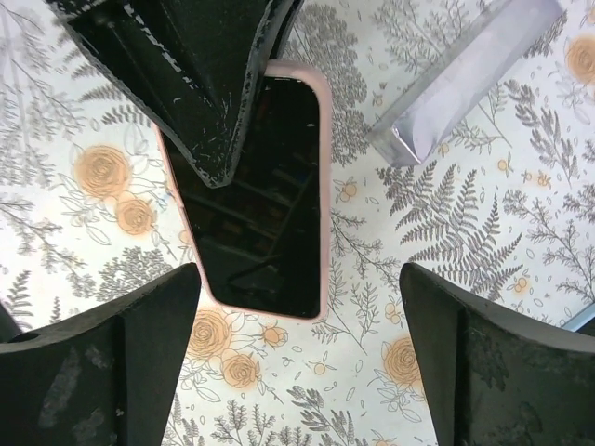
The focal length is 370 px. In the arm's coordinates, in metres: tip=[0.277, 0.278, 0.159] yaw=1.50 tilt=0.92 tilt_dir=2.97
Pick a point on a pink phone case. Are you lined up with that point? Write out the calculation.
Pink phone case: at (277, 69)
Spot straight below the gripper: (287, 267)
Gap right in the image ≈ -0.009 m
Gap up in the image ≈ 0.074 m
Image right, in the arm's axes = (cos(yaw), sin(yaw)) = (cos(1.50), sin(1.50)) = (0.071, 0.997)
Image up, in the arm's axes = (-sin(yaw), cos(yaw)) = (-0.997, 0.071)
Move = gap right × image right + gap up × image up = -0.009 × (0.071, 0.997) + 0.074 × (-0.997, 0.071) = (-0.074, -0.004) m
New position = tip + move = (0.277, 0.278) + (-0.074, -0.004) = (0.203, 0.274) m
Distance to move = √((-0.074)² + (-0.004)²) = 0.074 m
Lined up (within 0.02 m)? 0.074 ≥ 0.02, so no
